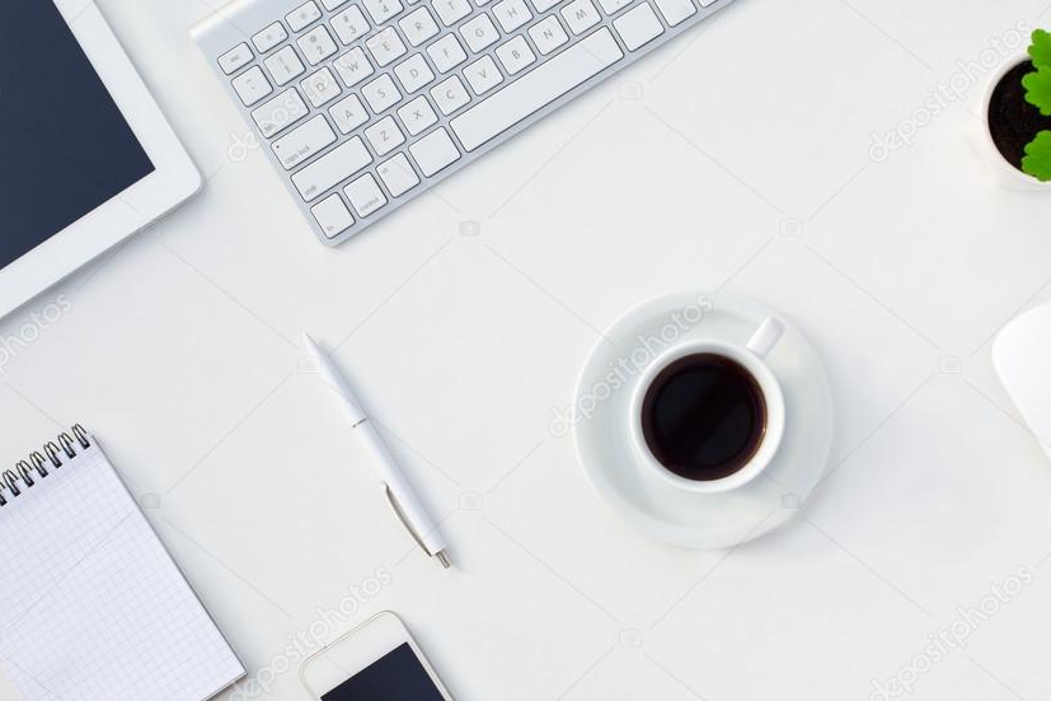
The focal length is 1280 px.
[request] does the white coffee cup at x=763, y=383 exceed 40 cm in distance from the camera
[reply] yes
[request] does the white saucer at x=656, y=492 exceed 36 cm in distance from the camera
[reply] yes
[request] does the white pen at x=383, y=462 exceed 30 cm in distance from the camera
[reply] yes
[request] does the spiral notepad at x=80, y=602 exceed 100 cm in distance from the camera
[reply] no
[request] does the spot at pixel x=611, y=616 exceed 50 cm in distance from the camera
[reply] yes
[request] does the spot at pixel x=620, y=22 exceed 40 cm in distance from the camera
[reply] yes
